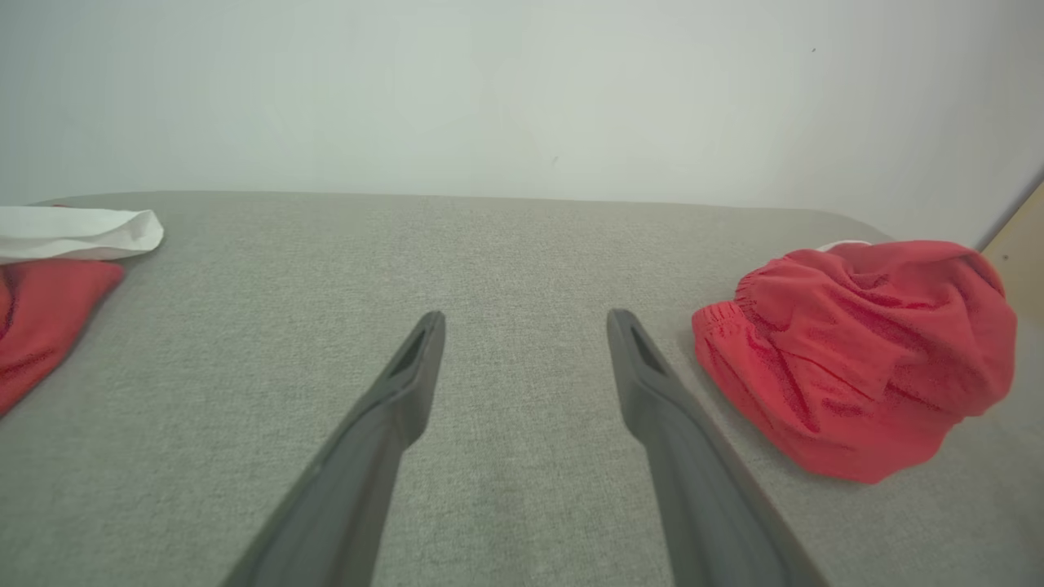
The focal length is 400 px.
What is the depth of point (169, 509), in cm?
15.7
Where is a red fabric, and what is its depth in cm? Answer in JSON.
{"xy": [857, 349], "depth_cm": 19.3}
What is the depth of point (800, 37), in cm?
57.4
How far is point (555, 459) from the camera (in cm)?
19.7
